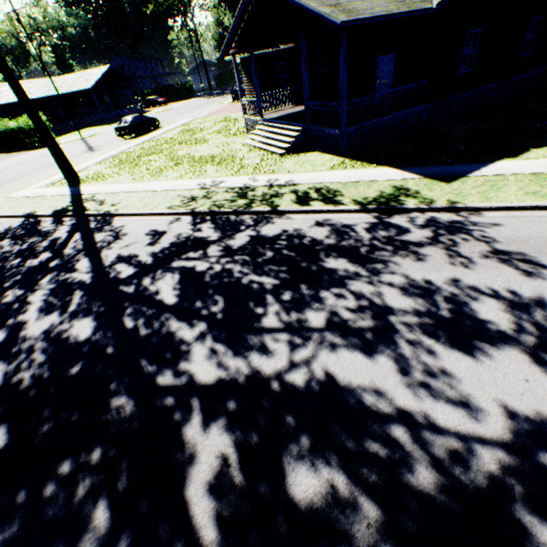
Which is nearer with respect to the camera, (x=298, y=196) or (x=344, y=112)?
(x=298, y=196)

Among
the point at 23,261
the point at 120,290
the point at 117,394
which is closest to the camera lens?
the point at 117,394

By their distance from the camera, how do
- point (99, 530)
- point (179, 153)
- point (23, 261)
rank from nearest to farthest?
point (99, 530) < point (23, 261) < point (179, 153)

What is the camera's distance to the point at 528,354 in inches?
155

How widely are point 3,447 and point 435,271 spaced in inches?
309

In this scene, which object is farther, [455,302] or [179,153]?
[179,153]

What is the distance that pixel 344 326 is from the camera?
481 centimetres

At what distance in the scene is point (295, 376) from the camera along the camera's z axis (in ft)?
13.8

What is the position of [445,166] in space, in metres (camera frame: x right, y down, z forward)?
(5.95, -3.70, 9.45)

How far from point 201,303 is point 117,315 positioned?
187cm

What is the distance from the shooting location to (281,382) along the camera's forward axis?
4176 millimetres

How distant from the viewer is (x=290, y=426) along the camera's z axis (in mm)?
3662

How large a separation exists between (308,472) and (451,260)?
4.95m

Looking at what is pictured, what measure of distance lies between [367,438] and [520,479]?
1541mm

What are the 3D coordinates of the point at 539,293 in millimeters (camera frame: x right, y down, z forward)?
(4628, 349, 4754)

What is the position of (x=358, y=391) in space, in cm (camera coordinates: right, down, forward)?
(121, 168, 389)

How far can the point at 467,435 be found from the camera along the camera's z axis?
10.8 feet

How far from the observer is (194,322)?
5434 millimetres

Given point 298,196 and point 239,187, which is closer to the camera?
point 298,196

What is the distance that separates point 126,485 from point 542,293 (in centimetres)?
702

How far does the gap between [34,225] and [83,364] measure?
963 cm

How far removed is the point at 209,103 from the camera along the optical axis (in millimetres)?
41000

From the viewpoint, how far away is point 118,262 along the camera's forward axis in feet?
25.5
